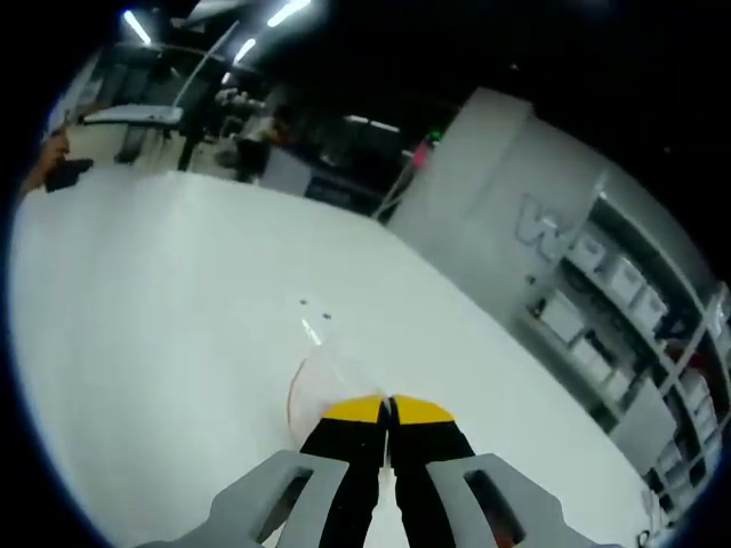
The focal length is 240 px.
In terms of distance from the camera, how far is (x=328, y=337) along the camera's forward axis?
0.851 feet

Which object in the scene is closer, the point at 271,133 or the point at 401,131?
the point at 271,133

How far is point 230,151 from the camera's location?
2.265 m

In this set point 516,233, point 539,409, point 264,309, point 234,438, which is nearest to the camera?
point 234,438

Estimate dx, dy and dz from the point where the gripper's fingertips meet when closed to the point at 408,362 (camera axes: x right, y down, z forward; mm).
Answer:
(25, 46, 170)

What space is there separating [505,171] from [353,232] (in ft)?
7.020

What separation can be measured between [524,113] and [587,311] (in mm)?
2034

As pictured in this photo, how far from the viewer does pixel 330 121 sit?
2.923m

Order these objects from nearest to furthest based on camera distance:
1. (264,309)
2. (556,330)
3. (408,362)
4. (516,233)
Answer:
(264,309)
(408,362)
(556,330)
(516,233)

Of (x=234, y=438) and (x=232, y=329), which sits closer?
(x=234, y=438)

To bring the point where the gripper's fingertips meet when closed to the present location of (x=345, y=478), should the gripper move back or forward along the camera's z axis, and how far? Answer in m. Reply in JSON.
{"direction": "back", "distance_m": 0.080}

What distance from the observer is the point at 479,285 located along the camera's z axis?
220.0 centimetres

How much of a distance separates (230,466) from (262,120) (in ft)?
10.876

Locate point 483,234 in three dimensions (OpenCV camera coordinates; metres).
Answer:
(0.999, -0.470, 2.169)

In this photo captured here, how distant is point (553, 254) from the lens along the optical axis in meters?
1.832

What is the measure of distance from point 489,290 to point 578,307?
3.039ft

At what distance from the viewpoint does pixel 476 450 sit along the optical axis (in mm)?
211

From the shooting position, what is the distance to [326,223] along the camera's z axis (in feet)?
1.963

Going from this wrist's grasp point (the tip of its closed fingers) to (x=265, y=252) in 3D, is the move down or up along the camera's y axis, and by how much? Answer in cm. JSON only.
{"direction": "up", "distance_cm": 10.1}

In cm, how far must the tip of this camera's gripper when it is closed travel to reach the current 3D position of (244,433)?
11.5

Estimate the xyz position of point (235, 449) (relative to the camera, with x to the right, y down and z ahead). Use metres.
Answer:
(-0.095, 0.109, 0.110)

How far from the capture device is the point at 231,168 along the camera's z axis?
91.03 inches

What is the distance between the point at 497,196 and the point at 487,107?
3.404ft

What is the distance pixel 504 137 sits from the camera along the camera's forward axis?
1.853 m

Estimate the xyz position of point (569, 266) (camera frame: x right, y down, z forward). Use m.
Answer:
(1.686, -0.149, 1.683)

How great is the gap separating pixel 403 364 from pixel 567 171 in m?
2.559

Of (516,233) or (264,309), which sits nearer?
(264,309)
